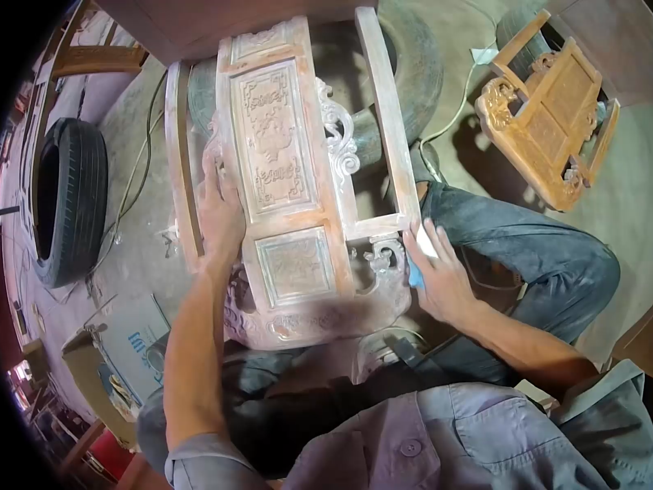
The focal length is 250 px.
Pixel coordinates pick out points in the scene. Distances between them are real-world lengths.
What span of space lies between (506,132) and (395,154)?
27.5 centimetres

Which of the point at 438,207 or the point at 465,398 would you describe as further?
the point at 438,207

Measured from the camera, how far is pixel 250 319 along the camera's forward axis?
0.421 m

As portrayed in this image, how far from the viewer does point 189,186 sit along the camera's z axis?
0.406m

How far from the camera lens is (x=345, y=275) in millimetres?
393

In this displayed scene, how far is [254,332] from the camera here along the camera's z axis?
0.423m

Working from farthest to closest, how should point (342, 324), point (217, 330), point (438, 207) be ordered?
1. point (438, 207)
2. point (342, 324)
3. point (217, 330)

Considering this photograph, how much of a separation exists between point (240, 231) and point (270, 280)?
98 millimetres

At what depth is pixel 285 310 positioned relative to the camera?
16.22 inches

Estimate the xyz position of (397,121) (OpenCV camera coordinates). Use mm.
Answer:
(105, -198, 353)

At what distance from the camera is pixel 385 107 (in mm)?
348

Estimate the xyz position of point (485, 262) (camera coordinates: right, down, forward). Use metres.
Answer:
(0.411, 0.045, 0.559)

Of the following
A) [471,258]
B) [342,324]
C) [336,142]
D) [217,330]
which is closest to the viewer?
[217,330]

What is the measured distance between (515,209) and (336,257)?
336 millimetres

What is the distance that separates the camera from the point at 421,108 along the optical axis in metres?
0.382

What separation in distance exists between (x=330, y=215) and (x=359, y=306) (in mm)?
153

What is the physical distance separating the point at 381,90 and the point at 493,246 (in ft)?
1.097

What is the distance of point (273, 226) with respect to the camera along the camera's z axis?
0.402 metres

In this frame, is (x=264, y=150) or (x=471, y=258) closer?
(x=264, y=150)

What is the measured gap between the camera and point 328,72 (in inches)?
21.52

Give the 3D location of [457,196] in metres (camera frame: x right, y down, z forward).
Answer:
(0.247, -0.094, 0.427)

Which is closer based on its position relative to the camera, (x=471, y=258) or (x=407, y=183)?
(x=407, y=183)

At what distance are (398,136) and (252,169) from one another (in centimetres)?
23.8
